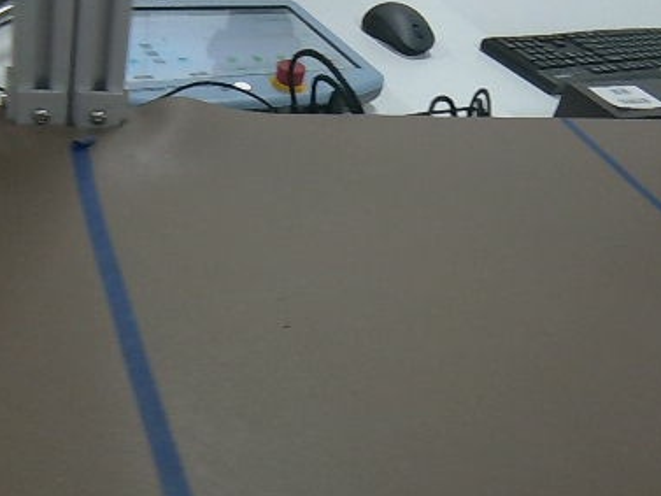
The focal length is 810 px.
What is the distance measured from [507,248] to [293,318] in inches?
6.34

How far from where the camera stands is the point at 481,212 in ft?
1.70

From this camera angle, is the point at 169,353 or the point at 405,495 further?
the point at 169,353

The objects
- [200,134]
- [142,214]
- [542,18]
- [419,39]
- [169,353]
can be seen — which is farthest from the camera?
[542,18]

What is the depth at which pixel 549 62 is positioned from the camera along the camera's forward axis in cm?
97.8

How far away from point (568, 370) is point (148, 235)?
0.744ft

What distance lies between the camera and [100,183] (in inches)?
17.82

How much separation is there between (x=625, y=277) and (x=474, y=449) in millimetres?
198

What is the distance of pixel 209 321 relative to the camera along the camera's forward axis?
380mm

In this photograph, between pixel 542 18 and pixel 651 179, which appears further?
pixel 542 18

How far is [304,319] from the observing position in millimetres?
396

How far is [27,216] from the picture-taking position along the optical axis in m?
0.42

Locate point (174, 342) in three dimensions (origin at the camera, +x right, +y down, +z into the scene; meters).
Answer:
(-0.070, 0.043, 0.366)

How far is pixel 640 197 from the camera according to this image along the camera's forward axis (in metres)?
0.59

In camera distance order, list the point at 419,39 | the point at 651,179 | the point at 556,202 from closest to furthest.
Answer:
the point at 556,202 → the point at 651,179 → the point at 419,39

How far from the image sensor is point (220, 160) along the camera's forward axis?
0.49m

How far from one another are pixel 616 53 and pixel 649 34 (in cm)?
14.2

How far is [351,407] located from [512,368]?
9.4cm

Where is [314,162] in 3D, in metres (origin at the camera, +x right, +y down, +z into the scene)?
(-0.010, -0.055, 0.521)

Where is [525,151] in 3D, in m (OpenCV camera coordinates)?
(0.144, -0.071, 0.603)

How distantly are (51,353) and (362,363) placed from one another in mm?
138

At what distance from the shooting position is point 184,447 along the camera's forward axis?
319 millimetres

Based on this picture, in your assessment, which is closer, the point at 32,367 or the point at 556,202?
the point at 32,367
